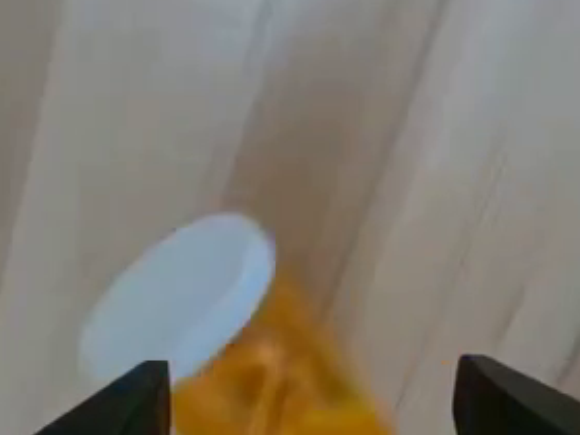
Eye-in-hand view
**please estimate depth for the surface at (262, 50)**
The range from the camera to the surface at (262, 50) is 14.6 cm.

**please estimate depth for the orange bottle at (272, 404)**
The range from the camera to the orange bottle at (272, 404) is 13.5 cm.

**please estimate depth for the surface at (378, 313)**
The range from the camera to the surface at (378, 313) is 17.6 cm.

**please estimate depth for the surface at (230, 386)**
The range from the camera to the surface at (230, 386) is 13.3 cm.

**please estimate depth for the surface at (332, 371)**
The range from the camera to the surface at (332, 371) is 14.8 cm.

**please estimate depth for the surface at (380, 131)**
The range from the camera to the surface at (380, 131) is 15.9 cm.

